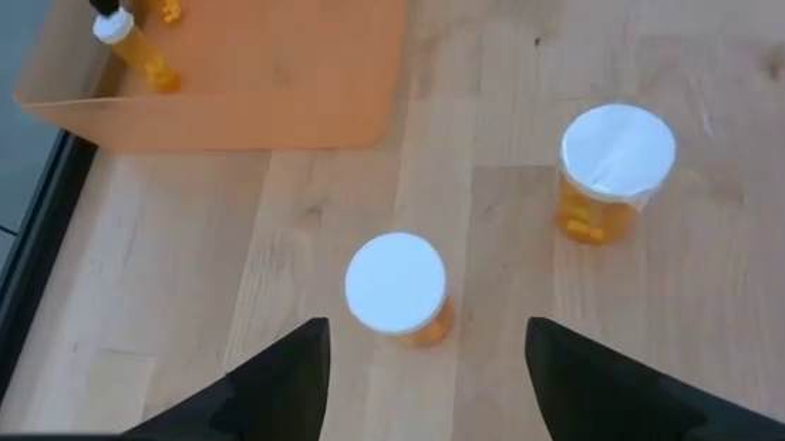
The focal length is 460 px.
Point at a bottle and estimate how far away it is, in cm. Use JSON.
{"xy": [115, 29], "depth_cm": 30.7}
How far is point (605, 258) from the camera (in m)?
0.24
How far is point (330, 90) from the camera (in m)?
0.25
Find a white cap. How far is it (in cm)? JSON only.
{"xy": [396, 269], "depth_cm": 19.9}
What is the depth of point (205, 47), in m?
0.37
